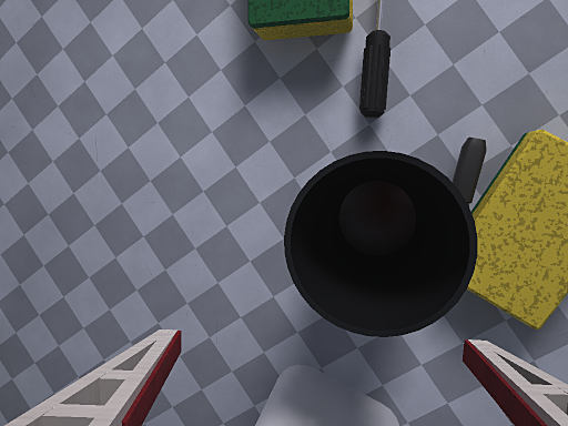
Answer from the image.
the plug @ 469,166 distance from lens (centimetres) ... 25.5
the sponge @ 525,231 distance from lens (centimetres) ... 24.2
the cup @ 381,243 distance from lens (centimetres) ... 28.2
the screwdriver @ 375,70 distance from lens (centimetres) ... 26.0
the spot at pixel 521,2 distance from lens (centimetres) ... 25.2
the spot at pixel 134,123 distance from lens (centimetres) ... 31.9
the plug @ 469,166 to the sponge @ 525,231 straight line (centimetres) ... 5.0
